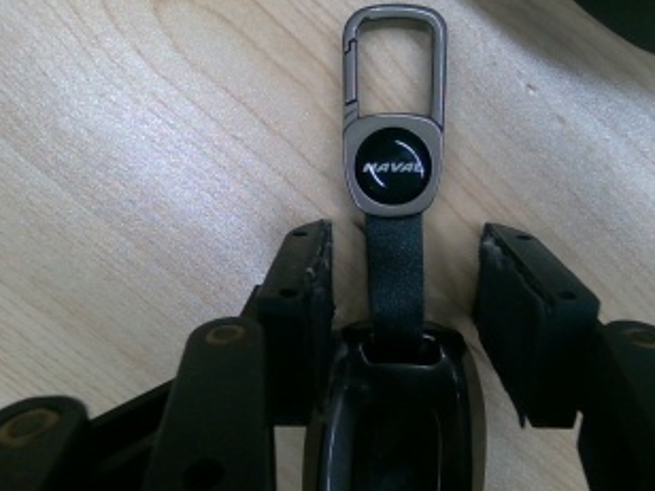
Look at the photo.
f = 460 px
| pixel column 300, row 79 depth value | 4 inches |
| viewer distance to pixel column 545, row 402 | 3 inches |
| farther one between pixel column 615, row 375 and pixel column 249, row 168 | Pixel column 249, row 168 |
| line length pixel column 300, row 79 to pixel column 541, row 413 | 3 inches |
